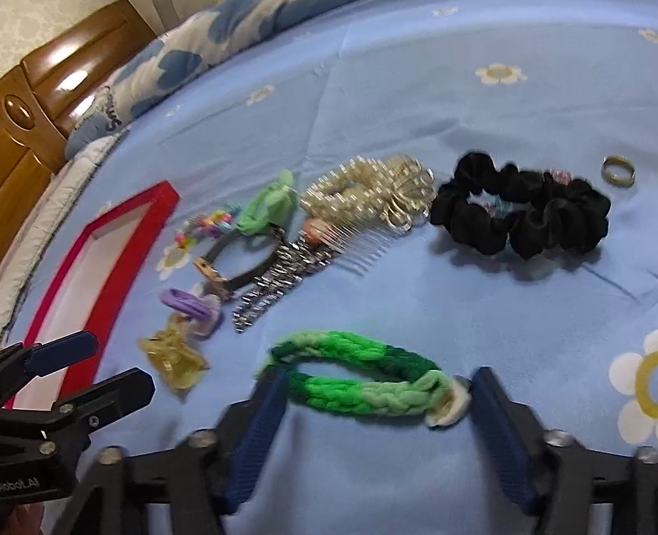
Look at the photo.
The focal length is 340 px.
Looking through the camera, the surface at x=521, y=456 is about six centimetres away.
From the viewpoint of this photo, the surface at x=543, y=248 is thirteen centimetres away.
The segment joining the surface at x=543, y=248 and the surface at x=268, y=524 has a length of seventeen centimetres.
The surface at x=139, y=311 sits twenty-six centimetres from the camera.
The surface at x=521, y=456 lies at a distance from the surface at x=208, y=412 of about sixteen centimetres.
The camera sees the surface at x=277, y=497 at a depth of twelve centimetres.
Seen from the camera, the surface at x=268, y=524 lies at a depth of twelve centimetres.
